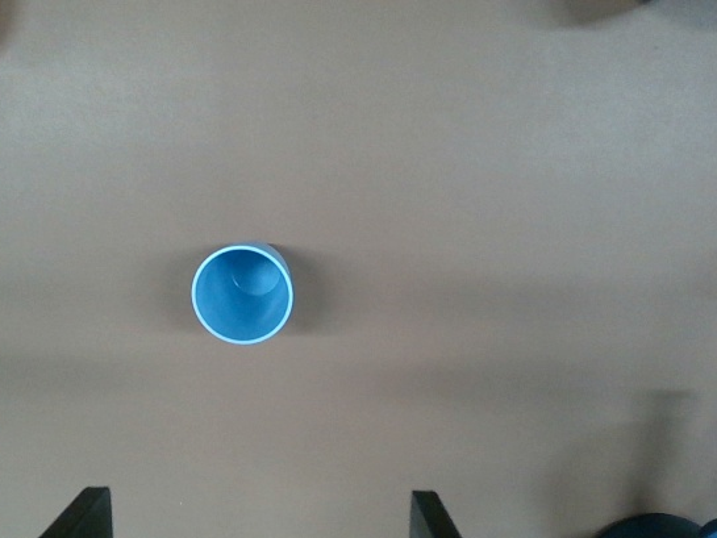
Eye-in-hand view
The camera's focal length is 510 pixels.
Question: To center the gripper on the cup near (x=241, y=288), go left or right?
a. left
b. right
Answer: a.

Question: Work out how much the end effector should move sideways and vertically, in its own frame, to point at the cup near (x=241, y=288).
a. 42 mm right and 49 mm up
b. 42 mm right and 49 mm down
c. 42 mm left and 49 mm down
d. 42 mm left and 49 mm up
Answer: d.

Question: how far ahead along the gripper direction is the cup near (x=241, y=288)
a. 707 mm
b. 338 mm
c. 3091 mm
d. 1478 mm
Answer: b.

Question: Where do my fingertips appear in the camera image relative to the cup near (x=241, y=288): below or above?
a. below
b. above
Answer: a.

